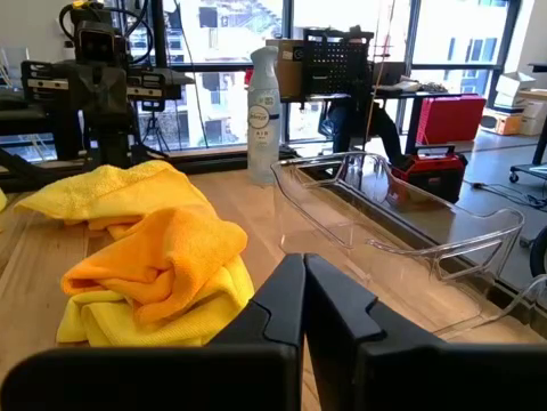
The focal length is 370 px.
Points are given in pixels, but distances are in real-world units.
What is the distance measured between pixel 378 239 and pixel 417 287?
4.46 inches

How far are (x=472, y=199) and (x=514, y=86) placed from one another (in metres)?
2.316

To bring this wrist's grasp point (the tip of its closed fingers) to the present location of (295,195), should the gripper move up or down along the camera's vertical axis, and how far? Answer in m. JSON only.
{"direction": "up", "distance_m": 0.036}

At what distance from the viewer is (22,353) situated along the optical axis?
31.7cm

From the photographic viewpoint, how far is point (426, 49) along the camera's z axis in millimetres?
4189

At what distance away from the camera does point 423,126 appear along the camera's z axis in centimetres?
342.2

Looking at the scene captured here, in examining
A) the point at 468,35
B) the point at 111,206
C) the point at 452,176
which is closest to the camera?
the point at 111,206

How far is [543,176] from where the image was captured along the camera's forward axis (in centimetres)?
324.1

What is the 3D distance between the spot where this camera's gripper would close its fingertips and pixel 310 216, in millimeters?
468

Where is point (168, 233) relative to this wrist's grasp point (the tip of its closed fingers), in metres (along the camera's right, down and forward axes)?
(-0.106, 0.006, 0.227)

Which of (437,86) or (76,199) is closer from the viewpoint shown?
(76,199)

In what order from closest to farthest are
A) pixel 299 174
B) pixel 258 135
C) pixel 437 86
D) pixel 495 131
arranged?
pixel 258 135 < pixel 299 174 < pixel 437 86 < pixel 495 131

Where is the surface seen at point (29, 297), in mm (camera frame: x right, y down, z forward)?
(-258, 97, 386)

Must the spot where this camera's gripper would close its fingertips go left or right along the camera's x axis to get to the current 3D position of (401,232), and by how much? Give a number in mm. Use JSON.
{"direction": "right", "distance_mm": 172}

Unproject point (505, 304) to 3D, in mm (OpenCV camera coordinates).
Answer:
(239, 102, 379)

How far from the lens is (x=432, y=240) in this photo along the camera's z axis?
49.6 cm

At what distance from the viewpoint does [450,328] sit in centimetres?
35.6

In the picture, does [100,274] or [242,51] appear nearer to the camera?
[100,274]

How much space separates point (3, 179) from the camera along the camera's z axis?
66.6cm

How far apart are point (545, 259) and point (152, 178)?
8.008ft

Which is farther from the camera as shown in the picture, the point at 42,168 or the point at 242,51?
the point at 242,51

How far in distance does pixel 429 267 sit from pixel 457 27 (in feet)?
15.280

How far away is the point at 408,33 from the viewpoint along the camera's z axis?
407.6 cm

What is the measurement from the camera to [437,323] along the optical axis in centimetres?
36.2

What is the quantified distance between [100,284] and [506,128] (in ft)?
17.817

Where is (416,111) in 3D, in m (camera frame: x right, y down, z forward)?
(1.305, -0.858, 3.383)

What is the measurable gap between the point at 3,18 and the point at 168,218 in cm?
352.0
